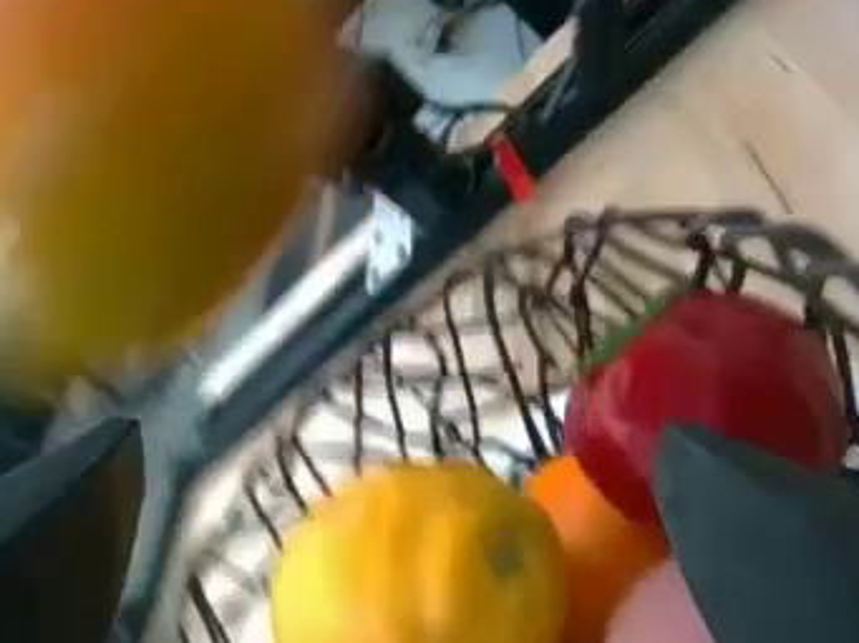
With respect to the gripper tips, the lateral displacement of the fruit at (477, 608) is 3 cm to the right.
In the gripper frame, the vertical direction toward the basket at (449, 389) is down.
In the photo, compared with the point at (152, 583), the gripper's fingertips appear higher.
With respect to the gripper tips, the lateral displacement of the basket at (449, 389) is 7 cm to the right.
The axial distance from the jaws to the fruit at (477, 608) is 8 cm.
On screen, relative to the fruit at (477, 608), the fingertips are higher.
